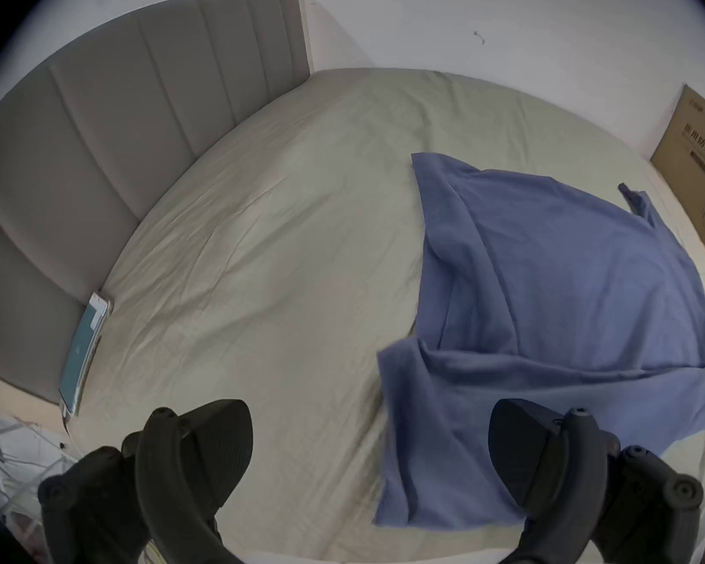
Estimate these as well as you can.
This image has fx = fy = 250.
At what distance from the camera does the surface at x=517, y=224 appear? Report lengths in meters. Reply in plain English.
0.221m.
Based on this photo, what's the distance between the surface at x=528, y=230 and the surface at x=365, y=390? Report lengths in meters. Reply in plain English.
~0.230m
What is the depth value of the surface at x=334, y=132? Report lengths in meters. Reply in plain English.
Close to 0.349m.
